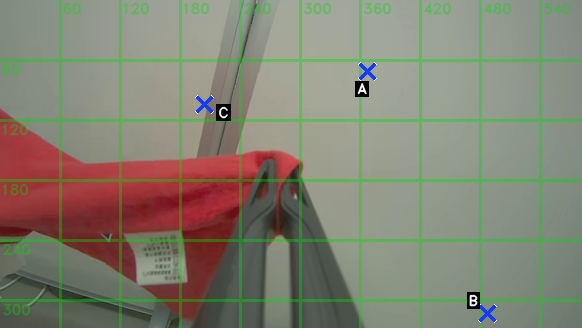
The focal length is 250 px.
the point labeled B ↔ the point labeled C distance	0.791 metres
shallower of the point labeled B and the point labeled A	the point labeled A
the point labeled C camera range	0.438 metres
